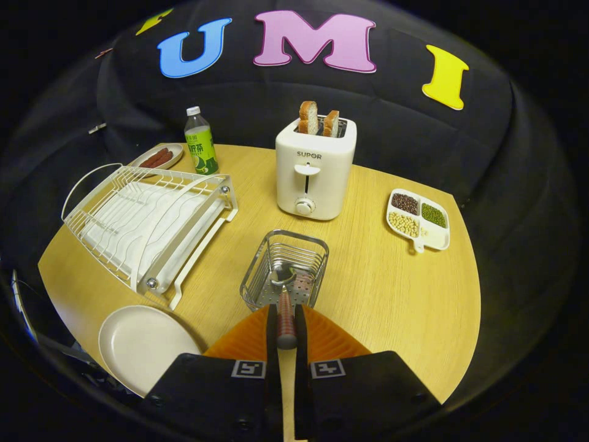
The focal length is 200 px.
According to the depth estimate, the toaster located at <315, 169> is 27.9 centimetres from the camera.
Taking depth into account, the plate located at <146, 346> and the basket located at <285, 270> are 26.5 centimetres apart.
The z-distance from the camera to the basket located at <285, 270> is 27.4 centimetres.
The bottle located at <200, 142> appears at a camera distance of 38.2 centimetres.
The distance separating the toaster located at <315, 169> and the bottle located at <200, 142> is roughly 28.2 centimetres.
